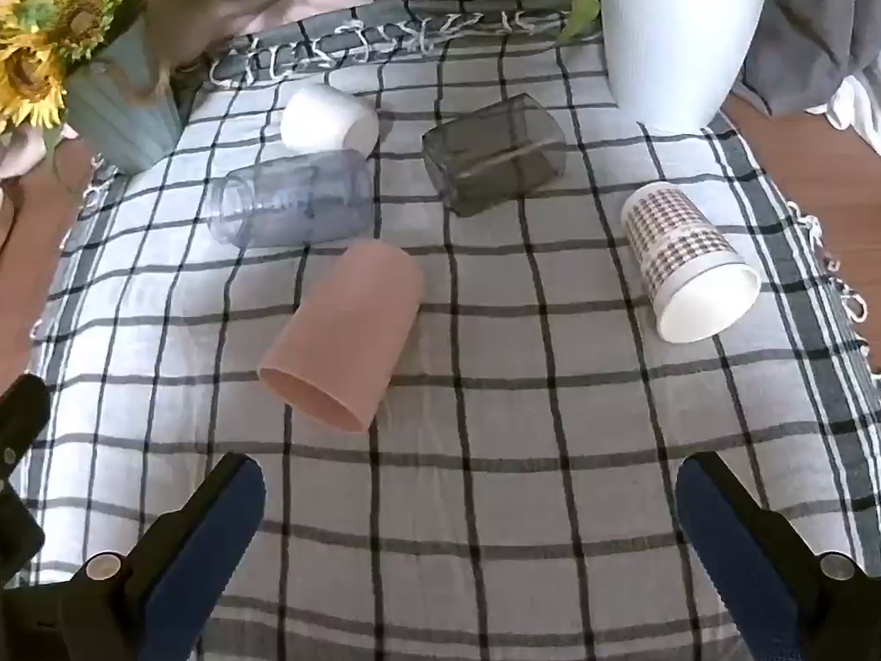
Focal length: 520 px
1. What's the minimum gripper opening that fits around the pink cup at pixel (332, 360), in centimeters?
about 6.7 cm
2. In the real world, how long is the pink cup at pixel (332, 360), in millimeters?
about 122 mm
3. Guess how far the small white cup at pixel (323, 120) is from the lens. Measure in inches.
about 15.6 in
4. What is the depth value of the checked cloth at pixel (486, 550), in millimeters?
about 275 mm
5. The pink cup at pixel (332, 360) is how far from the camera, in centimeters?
about 27.3 cm
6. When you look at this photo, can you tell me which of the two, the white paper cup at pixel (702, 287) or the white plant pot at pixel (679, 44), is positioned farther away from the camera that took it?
the white plant pot
